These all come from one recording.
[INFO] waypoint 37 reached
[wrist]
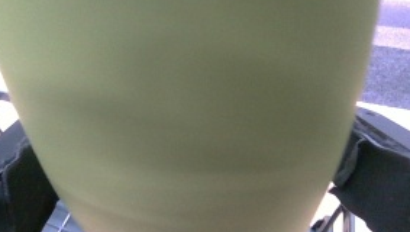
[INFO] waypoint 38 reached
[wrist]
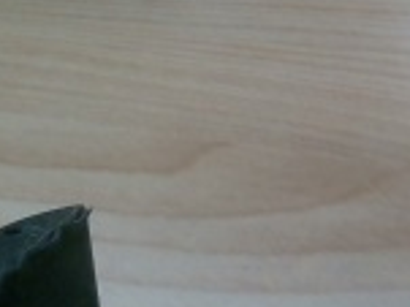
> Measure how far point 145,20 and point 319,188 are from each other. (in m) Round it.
0.1 meters
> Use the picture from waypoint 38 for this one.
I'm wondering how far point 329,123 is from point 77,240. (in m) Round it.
0.1 meters
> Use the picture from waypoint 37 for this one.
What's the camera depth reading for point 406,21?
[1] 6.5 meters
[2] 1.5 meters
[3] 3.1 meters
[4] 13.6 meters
2
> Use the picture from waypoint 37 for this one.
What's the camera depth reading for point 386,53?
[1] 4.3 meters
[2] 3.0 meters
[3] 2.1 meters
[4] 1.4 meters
4
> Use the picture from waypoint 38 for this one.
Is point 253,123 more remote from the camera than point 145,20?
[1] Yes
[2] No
2
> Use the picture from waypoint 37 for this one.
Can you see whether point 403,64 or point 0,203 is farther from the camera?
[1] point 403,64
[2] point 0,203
1
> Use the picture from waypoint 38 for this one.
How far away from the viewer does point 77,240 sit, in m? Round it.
0.1 meters
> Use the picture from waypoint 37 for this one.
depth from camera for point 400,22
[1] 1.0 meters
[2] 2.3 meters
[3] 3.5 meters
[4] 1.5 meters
4
